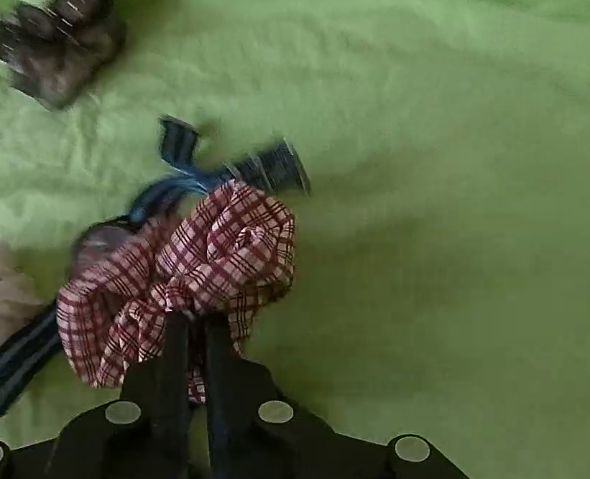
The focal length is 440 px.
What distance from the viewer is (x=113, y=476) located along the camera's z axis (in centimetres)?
6.6

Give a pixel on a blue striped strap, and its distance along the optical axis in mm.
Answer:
(196,173), 194 mm

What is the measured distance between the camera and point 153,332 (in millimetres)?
125

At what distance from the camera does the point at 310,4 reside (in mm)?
235

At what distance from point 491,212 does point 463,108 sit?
0.052 m

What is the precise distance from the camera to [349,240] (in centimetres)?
17.9

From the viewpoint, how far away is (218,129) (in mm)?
215

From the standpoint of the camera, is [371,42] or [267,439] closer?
[267,439]

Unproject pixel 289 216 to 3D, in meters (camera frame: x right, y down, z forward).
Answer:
(-0.002, -0.007, 0.138)

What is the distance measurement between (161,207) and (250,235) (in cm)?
8.3

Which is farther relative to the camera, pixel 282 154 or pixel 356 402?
pixel 282 154

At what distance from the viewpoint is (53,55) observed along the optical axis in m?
0.228

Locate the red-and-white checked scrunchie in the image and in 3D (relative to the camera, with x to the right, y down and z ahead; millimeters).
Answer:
(196, 273), at (-28, 10, 123)

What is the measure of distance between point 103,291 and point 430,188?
0.132 metres

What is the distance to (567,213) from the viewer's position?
158 millimetres

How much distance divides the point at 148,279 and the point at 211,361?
0.050m

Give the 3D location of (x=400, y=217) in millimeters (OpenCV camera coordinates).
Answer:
(44, -8, 177)

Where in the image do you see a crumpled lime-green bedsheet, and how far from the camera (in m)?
[483, 72], 0.191 m

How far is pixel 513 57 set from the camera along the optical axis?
0.618ft

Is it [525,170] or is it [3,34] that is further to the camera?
[3,34]
